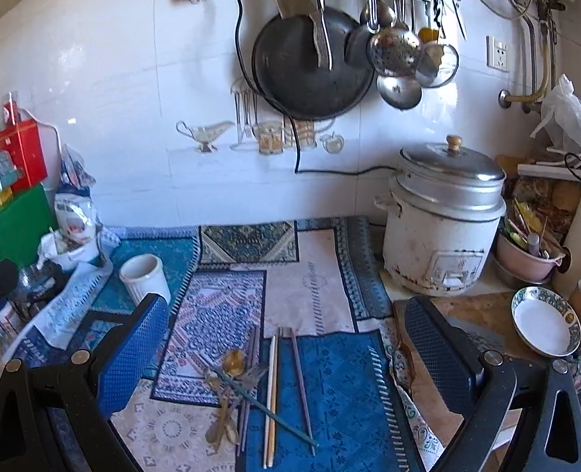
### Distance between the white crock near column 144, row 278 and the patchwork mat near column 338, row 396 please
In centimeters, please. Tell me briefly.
My estimate is 38.9 centimeters.

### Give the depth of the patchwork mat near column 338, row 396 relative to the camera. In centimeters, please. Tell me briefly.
36.4 centimeters, roughly.

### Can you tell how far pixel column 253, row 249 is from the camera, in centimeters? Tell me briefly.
Close to 68.1 centimeters.

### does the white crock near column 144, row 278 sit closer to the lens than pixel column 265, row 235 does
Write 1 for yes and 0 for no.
1

